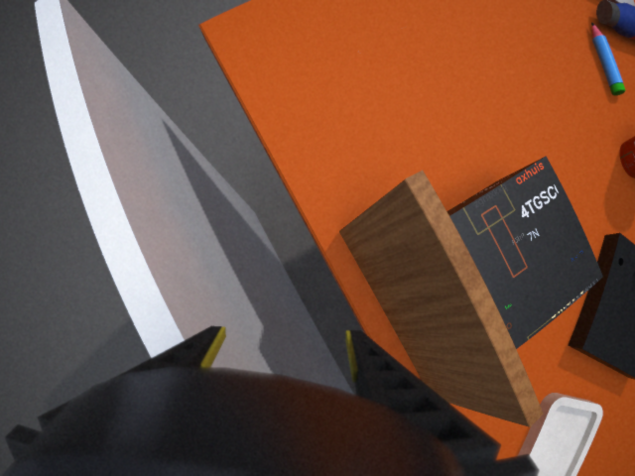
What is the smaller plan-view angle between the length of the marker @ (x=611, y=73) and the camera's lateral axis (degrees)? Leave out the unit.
84
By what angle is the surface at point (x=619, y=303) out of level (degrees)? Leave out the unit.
0
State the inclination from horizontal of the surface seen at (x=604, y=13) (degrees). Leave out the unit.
90
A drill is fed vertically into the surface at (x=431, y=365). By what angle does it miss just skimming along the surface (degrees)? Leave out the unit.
14
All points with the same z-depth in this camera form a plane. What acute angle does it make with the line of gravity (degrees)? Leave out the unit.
85
